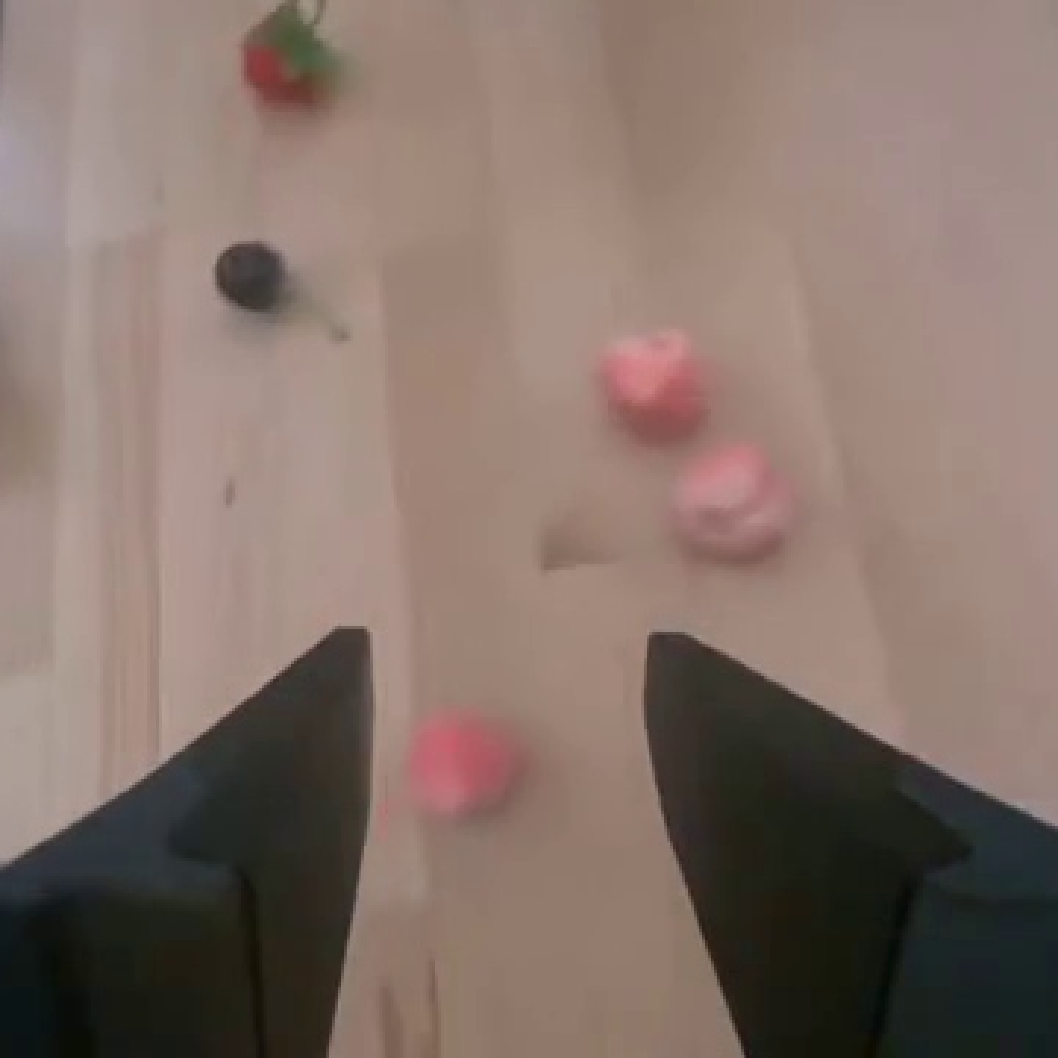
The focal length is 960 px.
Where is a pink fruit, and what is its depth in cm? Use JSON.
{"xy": [733, 509], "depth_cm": 26.8}
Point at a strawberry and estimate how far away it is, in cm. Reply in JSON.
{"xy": [289, 60], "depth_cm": 36.8}
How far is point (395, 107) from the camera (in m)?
0.374
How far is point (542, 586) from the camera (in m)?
0.302
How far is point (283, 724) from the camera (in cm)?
7.7
